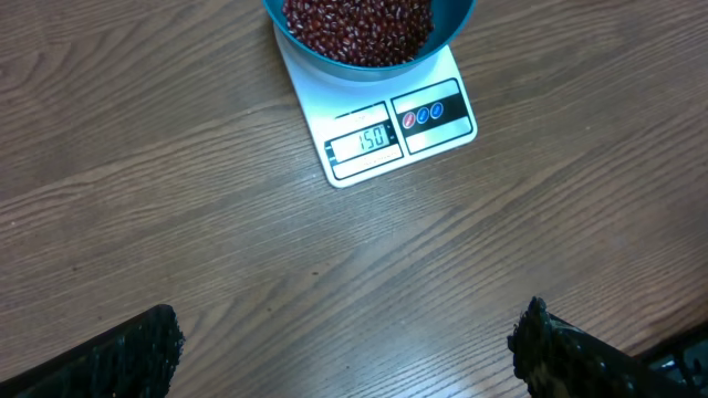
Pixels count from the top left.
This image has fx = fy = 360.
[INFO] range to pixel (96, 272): 322 millimetres
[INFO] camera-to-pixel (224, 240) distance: 333 millimetres
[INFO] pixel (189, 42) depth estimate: 346 millimetres
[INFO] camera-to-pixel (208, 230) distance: 333 millimetres
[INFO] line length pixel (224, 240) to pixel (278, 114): 130 millimetres
